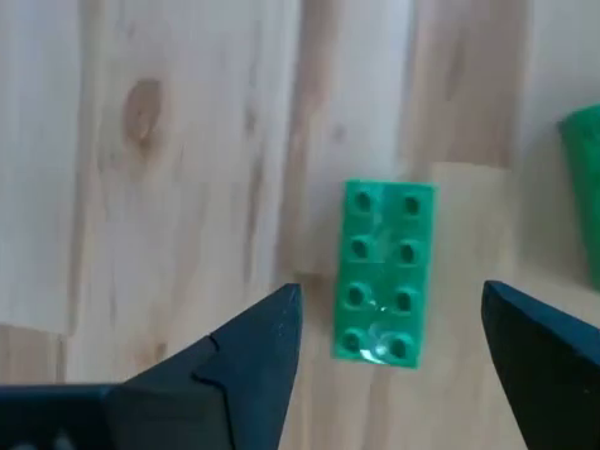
The green block sideways from the fingers: how far? Tell me briefly.
Answer:
The lateral offset of the green block from the gripper fingertips is 0.2 cm left.
Could you estimate how far the green block is from the camera? Tell me briefly.
Answer:
The green block sits 14.0 cm from the camera.
